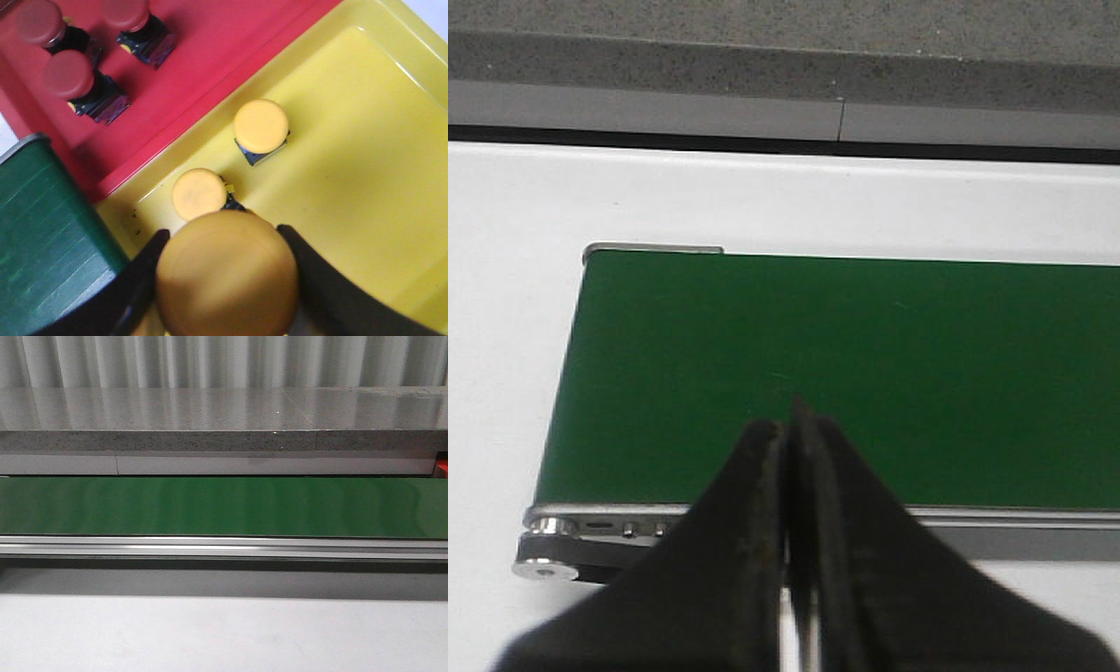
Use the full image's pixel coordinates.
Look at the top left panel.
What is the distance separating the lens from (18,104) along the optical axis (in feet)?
1.039

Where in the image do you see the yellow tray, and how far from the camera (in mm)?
(364,155), 289 mm

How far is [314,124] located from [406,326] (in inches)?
9.81

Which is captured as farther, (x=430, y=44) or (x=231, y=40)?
(x=231, y=40)

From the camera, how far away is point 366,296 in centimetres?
7.4

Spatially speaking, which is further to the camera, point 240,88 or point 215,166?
point 215,166

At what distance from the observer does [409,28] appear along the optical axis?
0.274m

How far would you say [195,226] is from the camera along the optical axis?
0.091m

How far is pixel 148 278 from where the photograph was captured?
83 mm

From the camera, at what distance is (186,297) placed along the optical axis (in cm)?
8.3

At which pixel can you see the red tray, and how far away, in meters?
(211, 57), 0.323 meters

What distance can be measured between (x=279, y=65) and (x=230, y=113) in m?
0.057

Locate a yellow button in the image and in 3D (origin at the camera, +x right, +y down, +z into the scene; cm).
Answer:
[227, 269], at (0.0, 2.7, 8.5)

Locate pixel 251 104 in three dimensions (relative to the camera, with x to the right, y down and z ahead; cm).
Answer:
(1.7, -3.9, 23.7)

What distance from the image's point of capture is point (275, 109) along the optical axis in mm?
234

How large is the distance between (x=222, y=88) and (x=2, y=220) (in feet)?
0.632

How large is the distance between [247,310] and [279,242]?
19mm

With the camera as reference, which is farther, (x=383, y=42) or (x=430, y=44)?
(x=383, y=42)

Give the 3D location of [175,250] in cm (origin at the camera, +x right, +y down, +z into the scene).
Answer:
(-1.3, 2.3, 8.8)

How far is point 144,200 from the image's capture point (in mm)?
305
